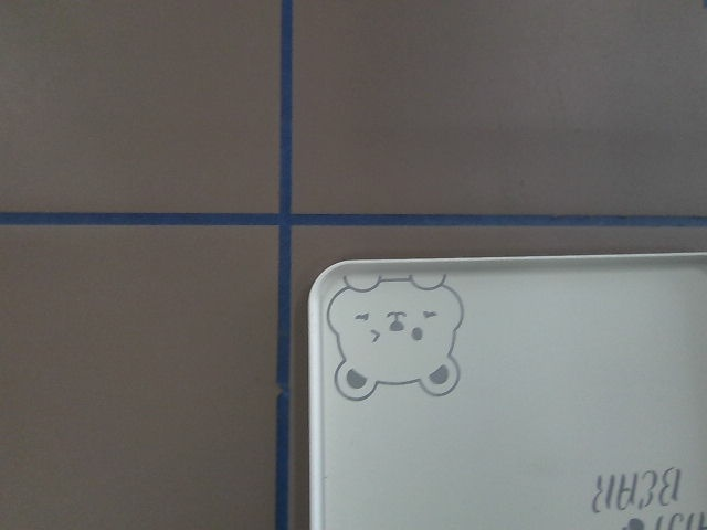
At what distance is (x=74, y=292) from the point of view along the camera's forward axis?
1.299 ft

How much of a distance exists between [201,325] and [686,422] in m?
0.415

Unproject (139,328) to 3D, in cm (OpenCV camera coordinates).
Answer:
(-16.6, 4.7, 39.8)

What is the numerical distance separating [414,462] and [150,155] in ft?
1.065

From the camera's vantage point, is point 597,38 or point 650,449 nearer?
point 650,449

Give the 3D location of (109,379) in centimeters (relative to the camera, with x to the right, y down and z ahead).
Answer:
(-18.6, 8.5, 39.1)

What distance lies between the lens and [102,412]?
38.7 cm

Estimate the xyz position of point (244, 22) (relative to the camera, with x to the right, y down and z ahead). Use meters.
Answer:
(-0.093, -0.210, 0.438)

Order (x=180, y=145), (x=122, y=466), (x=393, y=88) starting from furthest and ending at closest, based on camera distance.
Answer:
(x=393, y=88), (x=180, y=145), (x=122, y=466)

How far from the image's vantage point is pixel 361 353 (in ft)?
1.357

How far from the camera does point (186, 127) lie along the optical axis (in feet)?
1.383

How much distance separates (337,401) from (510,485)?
156 millimetres

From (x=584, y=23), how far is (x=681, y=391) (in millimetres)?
341

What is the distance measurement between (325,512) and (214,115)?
1.081 feet

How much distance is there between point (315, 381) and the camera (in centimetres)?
40.3

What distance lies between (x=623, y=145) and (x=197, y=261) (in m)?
0.388

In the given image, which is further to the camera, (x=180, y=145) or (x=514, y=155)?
(x=514, y=155)

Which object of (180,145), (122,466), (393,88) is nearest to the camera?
(122,466)

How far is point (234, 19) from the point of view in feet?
1.435

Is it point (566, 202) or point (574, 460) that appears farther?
point (566, 202)

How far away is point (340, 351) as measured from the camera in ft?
1.351

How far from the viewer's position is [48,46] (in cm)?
41.7

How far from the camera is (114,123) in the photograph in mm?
415
